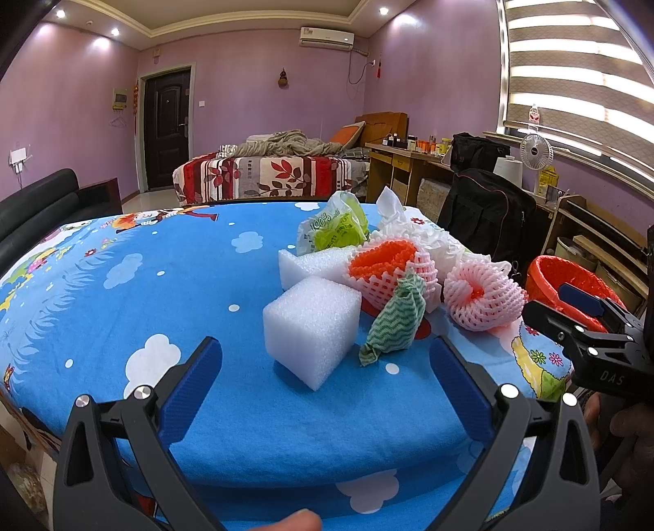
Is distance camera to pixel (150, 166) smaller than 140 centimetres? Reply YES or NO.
NO
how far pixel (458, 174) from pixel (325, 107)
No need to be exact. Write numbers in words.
two hundred ninety-six centimetres
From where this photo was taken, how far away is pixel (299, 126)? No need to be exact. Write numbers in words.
three hundred twenty-four centimetres
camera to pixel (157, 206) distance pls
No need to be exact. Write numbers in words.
two hundred fifty-eight centimetres
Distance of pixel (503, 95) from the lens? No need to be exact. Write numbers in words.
ninety-seven centimetres
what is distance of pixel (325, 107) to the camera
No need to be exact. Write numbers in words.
three hundred fifteen centimetres
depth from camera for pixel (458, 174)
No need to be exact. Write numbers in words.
ninety-nine centimetres
